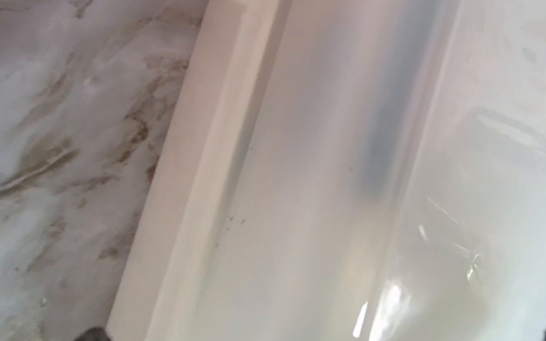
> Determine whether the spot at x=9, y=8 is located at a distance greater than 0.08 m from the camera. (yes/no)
yes
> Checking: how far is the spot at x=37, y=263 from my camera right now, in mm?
around 181 mm
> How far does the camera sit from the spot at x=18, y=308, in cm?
around 18.3 cm
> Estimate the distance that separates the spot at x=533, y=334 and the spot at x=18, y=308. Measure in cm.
around 17.5 cm
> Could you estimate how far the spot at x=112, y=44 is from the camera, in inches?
around 6.7 in
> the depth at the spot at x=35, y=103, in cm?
around 16.5 cm
